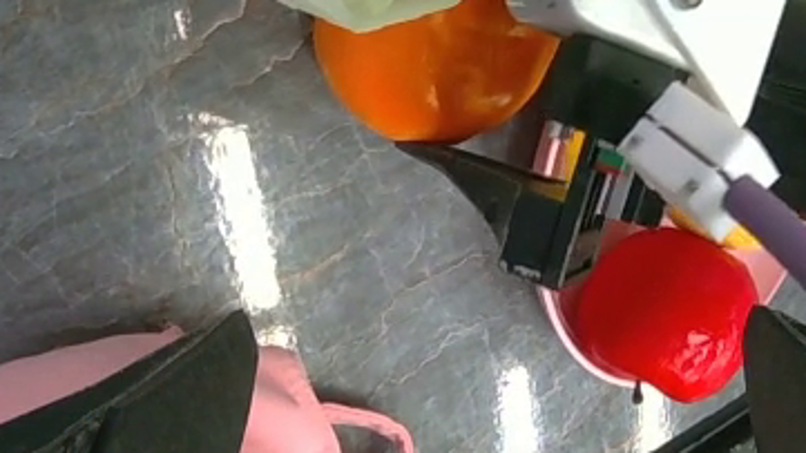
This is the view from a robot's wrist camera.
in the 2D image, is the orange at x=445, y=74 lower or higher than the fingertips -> In the 2D image, the orange at x=445, y=74 appears higher than the fingertips.
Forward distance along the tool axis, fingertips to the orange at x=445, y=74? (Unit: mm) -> About 130mm along the axis.
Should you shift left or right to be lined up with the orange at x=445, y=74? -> Left for the orange at x=445, y=74.
